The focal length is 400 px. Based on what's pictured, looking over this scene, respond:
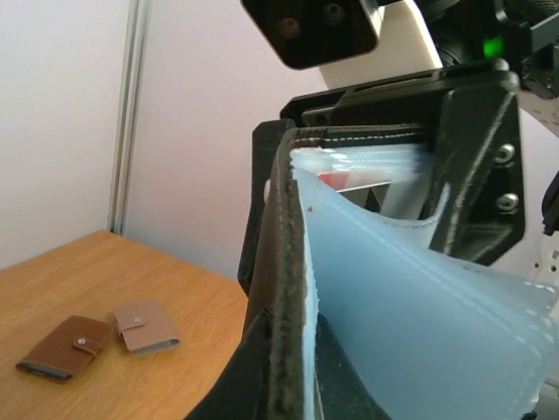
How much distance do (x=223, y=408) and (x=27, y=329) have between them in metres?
0.657

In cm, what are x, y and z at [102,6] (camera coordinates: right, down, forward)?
(-33.0, -37.9, 72.4)

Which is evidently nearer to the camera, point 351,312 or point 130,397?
point 351,312

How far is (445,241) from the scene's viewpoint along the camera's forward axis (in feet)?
0.366

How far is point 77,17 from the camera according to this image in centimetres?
68.3

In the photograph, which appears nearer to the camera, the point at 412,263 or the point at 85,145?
the point at 412,263

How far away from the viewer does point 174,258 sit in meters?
0.870

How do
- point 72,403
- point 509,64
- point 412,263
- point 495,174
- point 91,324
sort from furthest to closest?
1. point 91,324
2. point 72,403
3. point 509,64
4. point 495,174
5. point 412,263

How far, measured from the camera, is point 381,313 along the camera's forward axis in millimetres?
97

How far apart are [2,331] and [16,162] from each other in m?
0.274

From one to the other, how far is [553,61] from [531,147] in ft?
1.665

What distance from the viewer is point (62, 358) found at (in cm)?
52.9

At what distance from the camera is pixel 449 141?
0.411ft

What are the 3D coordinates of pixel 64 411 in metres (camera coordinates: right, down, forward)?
(-0.257, 0.240, 0.480)

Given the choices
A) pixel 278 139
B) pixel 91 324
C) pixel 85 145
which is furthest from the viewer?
pixel 85 145

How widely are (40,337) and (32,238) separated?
0.243m

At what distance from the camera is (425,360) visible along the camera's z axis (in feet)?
0.306

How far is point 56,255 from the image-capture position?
30.71 inches

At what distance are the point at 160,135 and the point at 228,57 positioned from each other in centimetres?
22.9

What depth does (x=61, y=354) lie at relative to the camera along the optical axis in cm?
53.6

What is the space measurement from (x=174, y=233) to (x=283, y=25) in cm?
80.7

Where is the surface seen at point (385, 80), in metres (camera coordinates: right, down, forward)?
(0.046, -0.056, 0.166)
